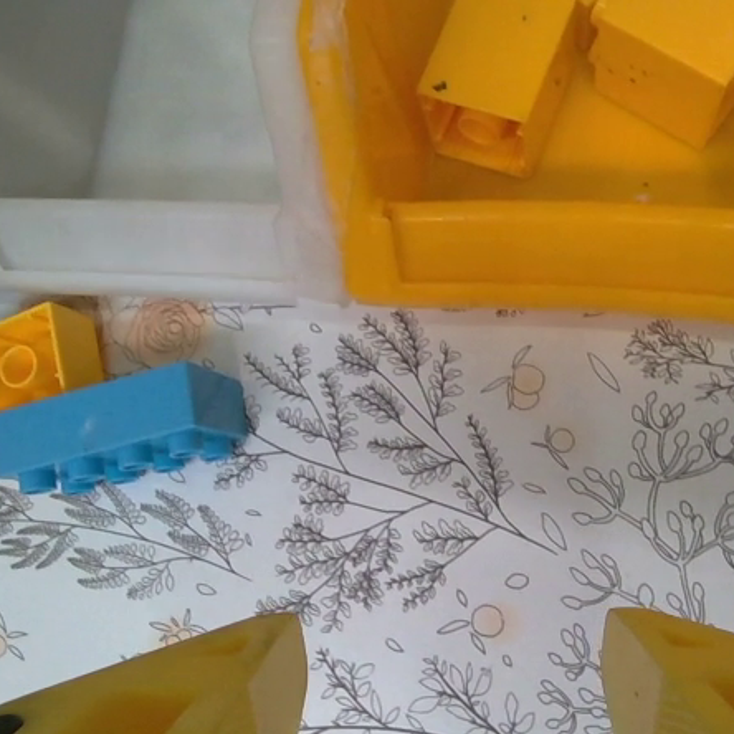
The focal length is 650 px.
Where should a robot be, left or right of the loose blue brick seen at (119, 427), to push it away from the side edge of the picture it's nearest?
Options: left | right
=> left
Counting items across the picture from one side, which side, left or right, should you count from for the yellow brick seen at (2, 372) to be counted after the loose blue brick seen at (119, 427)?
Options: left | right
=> right
